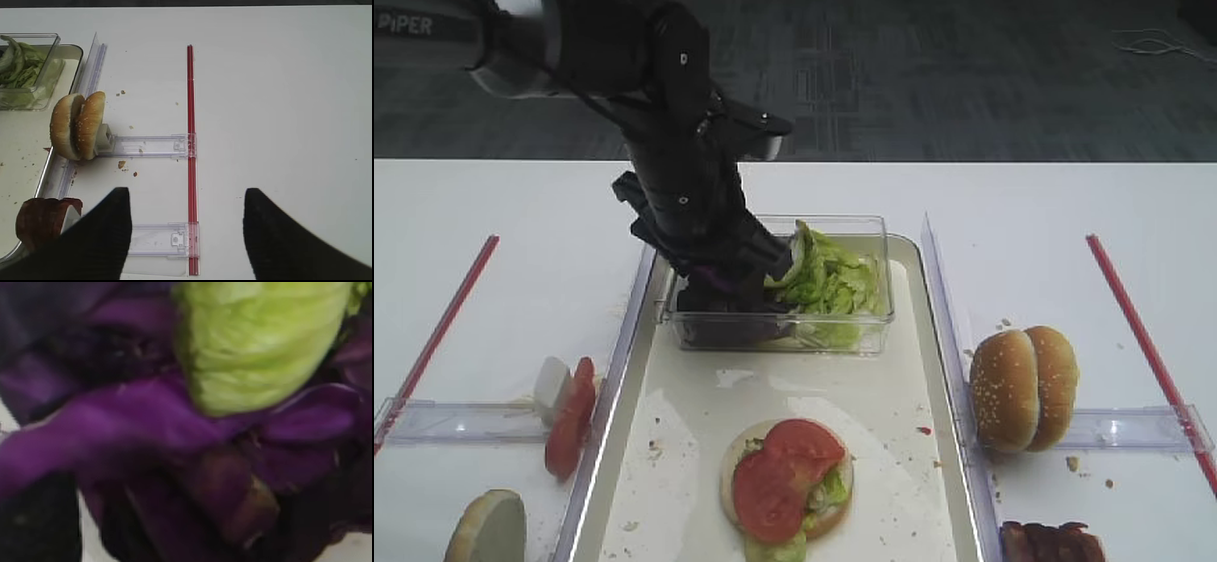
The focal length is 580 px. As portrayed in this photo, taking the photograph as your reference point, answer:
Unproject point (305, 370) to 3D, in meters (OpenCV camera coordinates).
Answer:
(0.025, -0.011, 0.121)

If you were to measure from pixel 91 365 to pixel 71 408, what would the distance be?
0.041ft

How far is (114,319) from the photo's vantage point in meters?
0.130

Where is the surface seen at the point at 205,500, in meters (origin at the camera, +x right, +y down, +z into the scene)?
(0.004, 0.017, 0.133)

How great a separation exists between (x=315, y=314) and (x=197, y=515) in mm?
52

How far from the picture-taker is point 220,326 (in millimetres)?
114

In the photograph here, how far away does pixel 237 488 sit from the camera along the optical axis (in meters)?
0.132

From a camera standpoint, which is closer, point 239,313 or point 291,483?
point 239,313

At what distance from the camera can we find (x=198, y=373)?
119 mm

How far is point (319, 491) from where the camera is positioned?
13.3 centimetres

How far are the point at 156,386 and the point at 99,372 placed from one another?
0.050 ft

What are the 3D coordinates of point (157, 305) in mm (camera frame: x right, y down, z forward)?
(-6, -26, 130)

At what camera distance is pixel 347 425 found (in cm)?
12.9

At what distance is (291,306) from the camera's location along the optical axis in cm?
11.4

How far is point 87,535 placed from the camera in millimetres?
179

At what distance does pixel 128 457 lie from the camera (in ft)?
0.418

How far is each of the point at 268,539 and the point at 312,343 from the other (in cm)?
4.8

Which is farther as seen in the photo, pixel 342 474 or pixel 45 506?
pixel 342 474

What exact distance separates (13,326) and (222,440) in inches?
2.00

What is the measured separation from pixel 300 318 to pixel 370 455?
3.8cm
